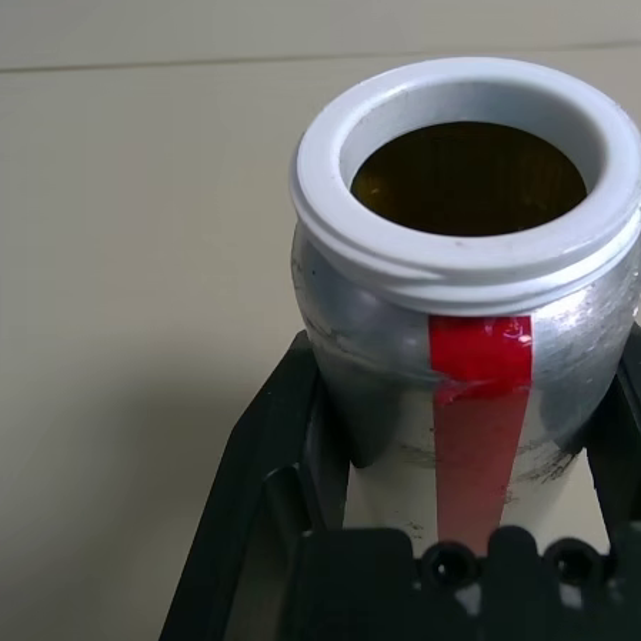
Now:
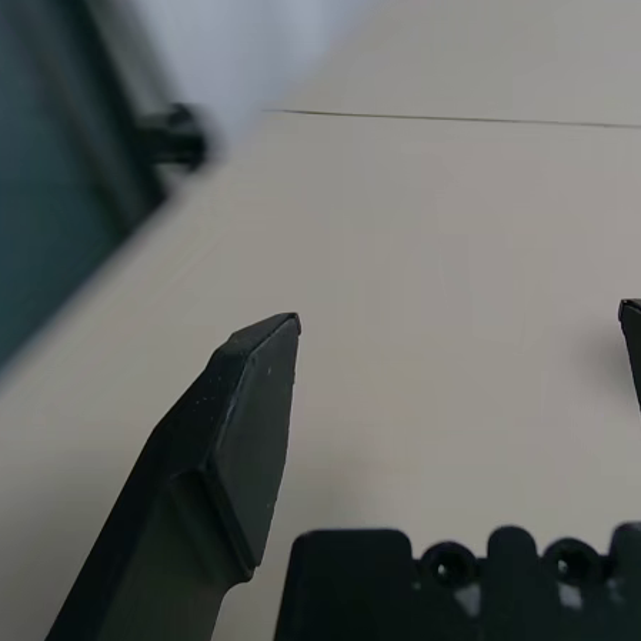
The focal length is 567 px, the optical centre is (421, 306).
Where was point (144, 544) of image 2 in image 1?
on the gripper
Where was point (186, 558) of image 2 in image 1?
on the gripper
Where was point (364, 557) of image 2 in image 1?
on the gripper
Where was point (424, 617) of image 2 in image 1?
on the gripper
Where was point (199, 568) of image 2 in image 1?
on the gripper
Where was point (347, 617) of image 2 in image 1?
on the gripper
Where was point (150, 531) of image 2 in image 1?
on the gripper
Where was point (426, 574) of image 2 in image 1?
on the gripper
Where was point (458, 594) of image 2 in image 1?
on the gripper
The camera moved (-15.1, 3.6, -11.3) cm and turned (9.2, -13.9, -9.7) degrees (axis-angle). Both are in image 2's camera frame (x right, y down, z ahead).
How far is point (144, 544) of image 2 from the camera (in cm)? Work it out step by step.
Same point in image 1: it moves with the camera, so can't triangulate
Estimated depth ≈ 6.8 cm
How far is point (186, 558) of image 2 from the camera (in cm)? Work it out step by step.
Same point in image 1: it moves with the camera, so can't triangulate
Estimated depth ≈ 7.7 cm
